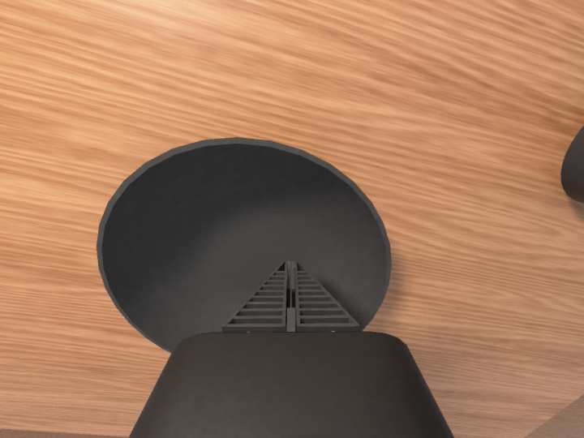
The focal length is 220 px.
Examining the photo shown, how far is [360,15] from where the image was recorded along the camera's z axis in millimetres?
127

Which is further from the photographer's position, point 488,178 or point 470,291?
point 470,291

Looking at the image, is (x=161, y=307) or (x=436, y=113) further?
(x=161, y=307)

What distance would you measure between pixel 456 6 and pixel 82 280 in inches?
13.58

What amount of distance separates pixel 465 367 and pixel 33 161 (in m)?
0.48

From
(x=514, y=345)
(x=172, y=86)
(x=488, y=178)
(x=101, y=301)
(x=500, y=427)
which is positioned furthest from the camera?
(x=500, y=427)

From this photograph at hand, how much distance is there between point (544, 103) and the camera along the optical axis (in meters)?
0.15

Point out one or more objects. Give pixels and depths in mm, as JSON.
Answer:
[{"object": "bowl", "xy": [235, 235], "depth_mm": 181}]

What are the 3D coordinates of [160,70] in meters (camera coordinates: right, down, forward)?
(-0.081, -0.091, 0.135)

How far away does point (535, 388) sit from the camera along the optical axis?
302 millimetres

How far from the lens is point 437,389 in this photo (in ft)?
0.97

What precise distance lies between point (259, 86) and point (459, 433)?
557mm

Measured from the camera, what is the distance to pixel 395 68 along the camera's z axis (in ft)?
0.45

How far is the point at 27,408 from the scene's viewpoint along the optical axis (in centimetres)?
28.4

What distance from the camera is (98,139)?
0.15m

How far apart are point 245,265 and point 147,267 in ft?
0.24

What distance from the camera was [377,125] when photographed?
152mm

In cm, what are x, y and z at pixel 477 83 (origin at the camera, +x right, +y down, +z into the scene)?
(12.1, -8.9, 14.3)
